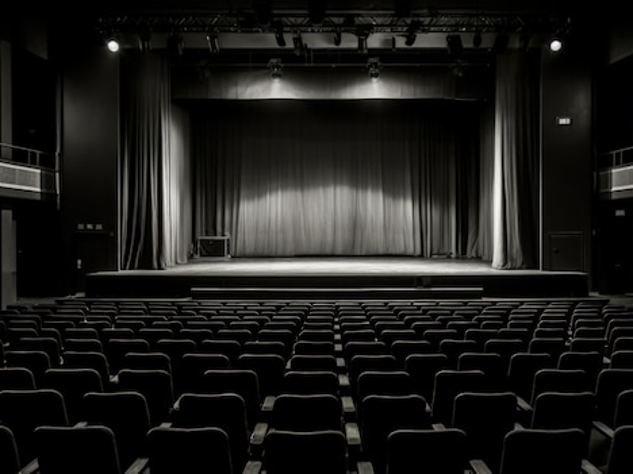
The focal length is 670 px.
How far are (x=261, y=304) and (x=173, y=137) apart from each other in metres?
10.0

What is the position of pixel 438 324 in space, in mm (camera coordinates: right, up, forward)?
(1331, -956, 7287)

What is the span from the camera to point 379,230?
22.8 meters

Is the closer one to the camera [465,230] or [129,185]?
[129,185]

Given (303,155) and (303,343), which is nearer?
(303,343)

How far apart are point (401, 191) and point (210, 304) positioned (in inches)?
510

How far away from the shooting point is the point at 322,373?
14.9ft

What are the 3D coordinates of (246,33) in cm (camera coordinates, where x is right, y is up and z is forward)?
(-157, 461, 1527)

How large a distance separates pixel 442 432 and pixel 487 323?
472 centimetres

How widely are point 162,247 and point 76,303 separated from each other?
572cm

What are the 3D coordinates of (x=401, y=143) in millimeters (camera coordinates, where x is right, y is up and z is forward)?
(2852, 3147, 22634)

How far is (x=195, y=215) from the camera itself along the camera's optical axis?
22557 mm

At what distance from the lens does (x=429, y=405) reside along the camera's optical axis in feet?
16.4

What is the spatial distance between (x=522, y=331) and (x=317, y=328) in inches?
83.9

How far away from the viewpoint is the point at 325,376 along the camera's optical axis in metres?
4.51

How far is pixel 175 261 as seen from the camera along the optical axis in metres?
19.6

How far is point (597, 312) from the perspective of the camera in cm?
897

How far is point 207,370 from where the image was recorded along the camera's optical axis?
192 inches

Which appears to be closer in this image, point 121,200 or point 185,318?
point 185,318

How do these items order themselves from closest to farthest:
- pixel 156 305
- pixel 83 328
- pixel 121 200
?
pixel 83 328
pixel 156 305
pixel 121 200

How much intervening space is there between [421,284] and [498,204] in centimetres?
477

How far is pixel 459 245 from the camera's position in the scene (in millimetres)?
22505

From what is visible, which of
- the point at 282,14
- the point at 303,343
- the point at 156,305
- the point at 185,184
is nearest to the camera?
the point at 303,343
